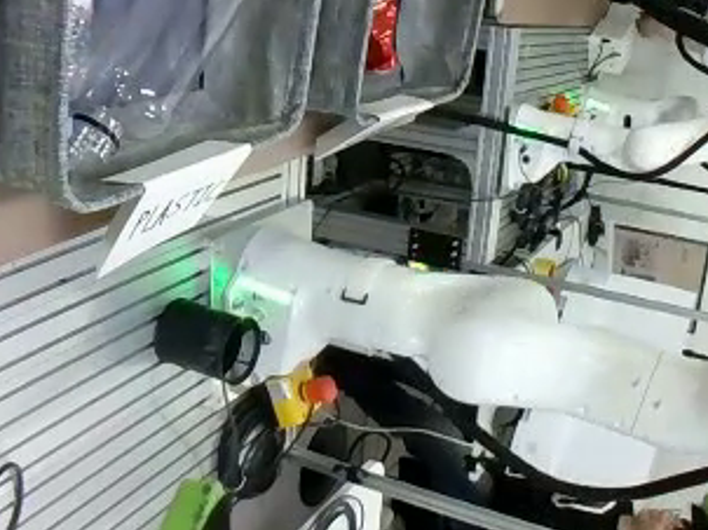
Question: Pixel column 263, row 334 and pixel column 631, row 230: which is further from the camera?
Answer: That's pixel column 631, row 230.

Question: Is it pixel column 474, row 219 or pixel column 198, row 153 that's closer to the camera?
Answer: Pixel column 198, row 153, I think.

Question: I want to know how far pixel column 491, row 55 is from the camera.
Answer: It's roughly 2.16 m from the lens.

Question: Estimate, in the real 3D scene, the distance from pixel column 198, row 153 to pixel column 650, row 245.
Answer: My estimate is 2.92 m.

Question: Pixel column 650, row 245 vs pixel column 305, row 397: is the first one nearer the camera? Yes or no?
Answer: No.

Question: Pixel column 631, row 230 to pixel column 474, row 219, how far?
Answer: My estimate is 1.27 m.

